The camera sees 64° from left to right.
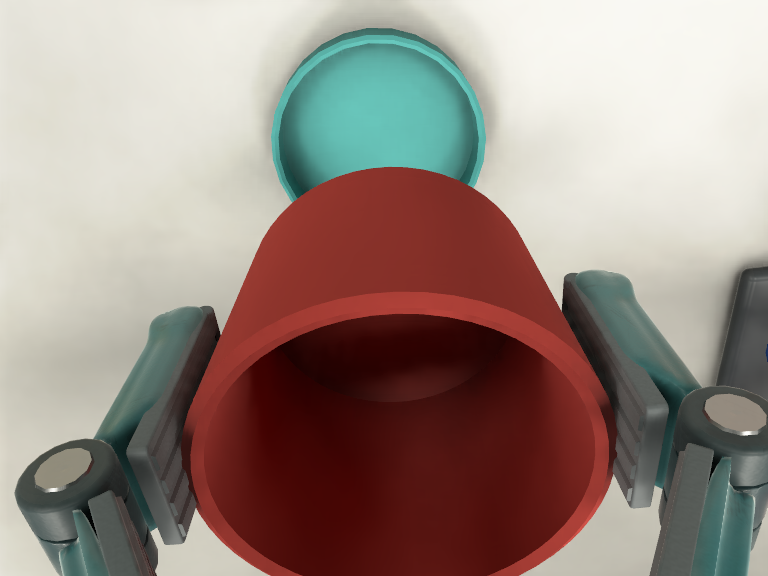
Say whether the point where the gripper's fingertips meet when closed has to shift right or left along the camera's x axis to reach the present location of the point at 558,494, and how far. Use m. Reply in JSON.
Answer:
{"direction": "right", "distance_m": 0.034}

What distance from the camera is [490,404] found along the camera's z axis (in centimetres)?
16.5

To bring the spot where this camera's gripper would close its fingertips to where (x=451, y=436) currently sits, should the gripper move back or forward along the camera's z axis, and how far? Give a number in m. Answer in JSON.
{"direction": "forward", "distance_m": 0.031}

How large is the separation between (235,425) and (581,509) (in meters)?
0.07

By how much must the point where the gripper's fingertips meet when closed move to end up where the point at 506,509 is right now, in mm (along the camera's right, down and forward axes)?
(26, 36, 3)

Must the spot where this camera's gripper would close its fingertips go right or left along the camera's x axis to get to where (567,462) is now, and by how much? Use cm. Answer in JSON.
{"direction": "right", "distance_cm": 3.6}

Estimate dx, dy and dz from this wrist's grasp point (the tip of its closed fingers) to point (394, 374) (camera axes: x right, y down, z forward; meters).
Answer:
(0.001, 0.011, 0.042)

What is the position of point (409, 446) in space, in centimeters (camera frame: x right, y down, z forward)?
(0.7, 4.3, 16.8)

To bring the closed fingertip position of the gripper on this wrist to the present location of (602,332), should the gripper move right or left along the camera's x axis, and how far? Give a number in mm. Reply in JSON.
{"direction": "right", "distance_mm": 39}

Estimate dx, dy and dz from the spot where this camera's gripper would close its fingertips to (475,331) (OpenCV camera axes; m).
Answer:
(0.023, -0.002, 0.035)

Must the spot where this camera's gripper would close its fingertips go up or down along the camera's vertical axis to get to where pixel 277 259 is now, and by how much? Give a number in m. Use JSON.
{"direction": "up", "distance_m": 0.020}

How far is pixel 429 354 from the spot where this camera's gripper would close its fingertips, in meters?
0.04

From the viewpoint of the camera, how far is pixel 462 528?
14.3cm

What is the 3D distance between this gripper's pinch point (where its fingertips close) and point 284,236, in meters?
0.03

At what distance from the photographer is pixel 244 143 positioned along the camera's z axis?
275 mm

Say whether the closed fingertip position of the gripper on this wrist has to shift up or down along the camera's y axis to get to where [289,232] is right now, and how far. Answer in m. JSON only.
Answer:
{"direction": "up", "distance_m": 0.026}

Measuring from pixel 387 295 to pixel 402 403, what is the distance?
0.09 meters

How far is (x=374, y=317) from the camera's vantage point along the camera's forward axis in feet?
0.55

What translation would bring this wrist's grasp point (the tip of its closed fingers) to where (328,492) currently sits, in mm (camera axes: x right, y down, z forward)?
(-15, 36, 15)

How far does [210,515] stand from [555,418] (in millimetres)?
74
